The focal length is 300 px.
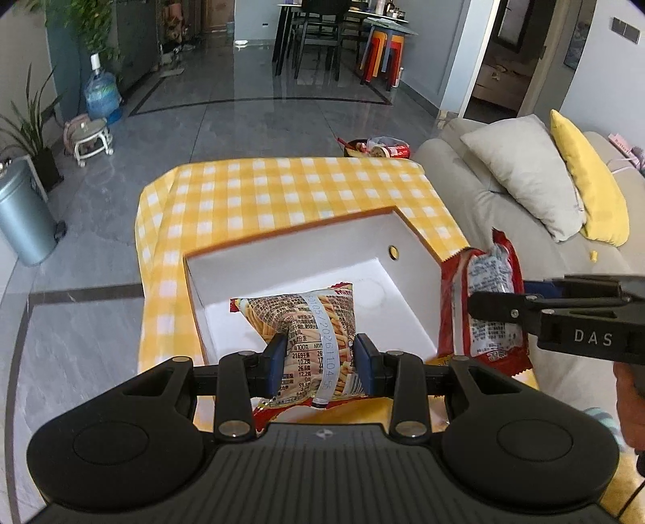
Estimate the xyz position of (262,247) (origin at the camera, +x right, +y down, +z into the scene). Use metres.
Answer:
(-0.075, -0.027, 0.364)

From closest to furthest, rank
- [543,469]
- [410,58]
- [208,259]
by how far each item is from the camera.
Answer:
[543,469], [208,259], [410,58]

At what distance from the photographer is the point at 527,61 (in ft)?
9.695

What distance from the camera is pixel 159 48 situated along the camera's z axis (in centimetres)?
240.2

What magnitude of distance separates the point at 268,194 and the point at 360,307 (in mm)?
294

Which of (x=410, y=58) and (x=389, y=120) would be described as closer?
(x=389, y=120)

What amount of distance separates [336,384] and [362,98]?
8.263 feet

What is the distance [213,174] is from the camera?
23.61 inches

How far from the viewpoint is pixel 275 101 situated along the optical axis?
1927mm

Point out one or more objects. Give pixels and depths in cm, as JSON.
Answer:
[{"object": "yellow checked tablecloth", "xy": [258, 193], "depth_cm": 57.2}, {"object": "fries-print packet", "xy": [306, 318], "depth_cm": 15.0}, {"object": "orange box", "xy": [330, 225], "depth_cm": 39.0}]

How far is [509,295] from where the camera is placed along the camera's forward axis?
0.517ft

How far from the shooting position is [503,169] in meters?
0.677

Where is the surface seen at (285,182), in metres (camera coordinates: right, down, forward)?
(-0.079, -0.179, 0.602)

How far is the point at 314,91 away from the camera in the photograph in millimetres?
2146

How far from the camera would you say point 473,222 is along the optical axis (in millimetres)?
727

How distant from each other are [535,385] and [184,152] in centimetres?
169.6

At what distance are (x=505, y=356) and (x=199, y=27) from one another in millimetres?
5856

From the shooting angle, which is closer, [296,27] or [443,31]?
[443,31]
